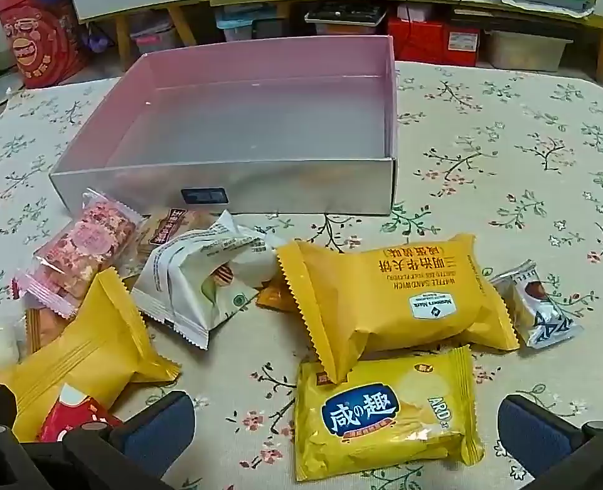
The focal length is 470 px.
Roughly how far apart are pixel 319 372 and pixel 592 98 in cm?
42.1

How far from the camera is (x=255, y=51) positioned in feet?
1.410

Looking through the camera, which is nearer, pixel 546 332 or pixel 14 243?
pixel 546 332

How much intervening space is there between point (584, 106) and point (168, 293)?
42.7cm

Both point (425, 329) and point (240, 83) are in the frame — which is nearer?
point (425, 329)

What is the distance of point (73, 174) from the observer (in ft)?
1.022

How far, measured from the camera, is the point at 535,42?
1010 mm

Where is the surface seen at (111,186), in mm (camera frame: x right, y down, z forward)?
(-137, -43, 315)

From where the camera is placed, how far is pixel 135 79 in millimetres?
429

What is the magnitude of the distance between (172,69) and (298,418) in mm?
383

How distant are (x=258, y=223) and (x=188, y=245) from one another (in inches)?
3.24

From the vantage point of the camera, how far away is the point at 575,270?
0.876 feet

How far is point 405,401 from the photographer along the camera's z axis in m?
0.197

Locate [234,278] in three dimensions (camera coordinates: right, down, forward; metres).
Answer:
(-0.037, 0.018, 0.259)

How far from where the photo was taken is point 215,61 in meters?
0.441

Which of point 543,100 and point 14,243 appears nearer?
point 14,243

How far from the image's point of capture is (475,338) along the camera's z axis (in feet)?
0.735

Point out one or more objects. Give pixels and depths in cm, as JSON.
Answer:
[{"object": "floral tablecloth", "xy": [570, 219], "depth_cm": 29.7}, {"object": "shallow pink-lined box", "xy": [231, 185], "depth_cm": 30.3}]
